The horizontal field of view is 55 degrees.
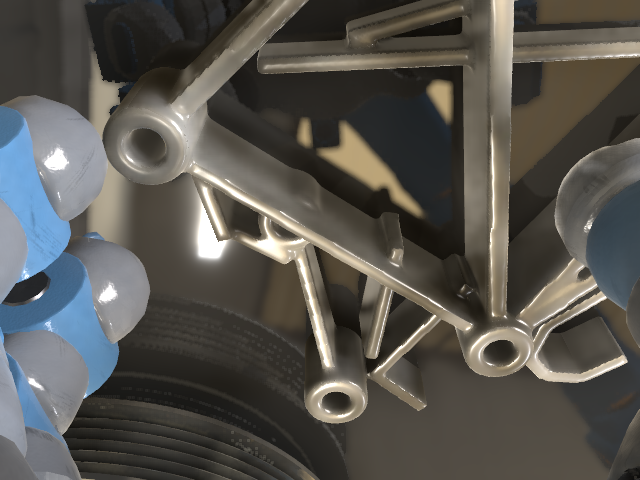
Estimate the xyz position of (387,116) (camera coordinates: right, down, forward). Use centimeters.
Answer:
(1.6, -2.8, 14.0)

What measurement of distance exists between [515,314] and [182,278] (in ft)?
0.282

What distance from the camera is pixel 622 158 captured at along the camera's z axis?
0.323 feet

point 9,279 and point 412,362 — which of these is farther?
point 412,362

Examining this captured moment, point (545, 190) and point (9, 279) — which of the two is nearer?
point (9, 279)

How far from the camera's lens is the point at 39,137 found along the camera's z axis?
9.4 cm

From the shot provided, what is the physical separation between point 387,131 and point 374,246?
0.027 meters

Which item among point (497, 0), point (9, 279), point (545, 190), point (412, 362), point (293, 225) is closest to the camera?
point (9, 279)

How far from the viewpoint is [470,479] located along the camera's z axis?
212mm

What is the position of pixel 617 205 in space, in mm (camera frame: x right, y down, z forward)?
(46, -5, 95)

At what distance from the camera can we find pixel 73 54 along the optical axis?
132 millimetres

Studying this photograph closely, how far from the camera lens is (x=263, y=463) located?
0.178 meters

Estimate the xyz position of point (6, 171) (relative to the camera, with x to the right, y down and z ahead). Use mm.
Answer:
(-45, -10, 87)

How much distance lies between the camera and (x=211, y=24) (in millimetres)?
129

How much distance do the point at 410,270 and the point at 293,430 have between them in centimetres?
8.1

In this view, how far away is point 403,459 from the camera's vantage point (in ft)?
0.676

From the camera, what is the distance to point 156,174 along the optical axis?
0.120 metres

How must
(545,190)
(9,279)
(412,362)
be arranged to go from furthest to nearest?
1. (412,362)
2. (545,190)
3. (9,279)

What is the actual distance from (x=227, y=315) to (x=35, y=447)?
8.8 centimetres

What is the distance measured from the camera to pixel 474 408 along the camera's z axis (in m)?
0.193

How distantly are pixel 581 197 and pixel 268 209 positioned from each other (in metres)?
0.061

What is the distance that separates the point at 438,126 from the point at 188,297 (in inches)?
3.18

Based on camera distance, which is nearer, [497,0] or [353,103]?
[497,0]
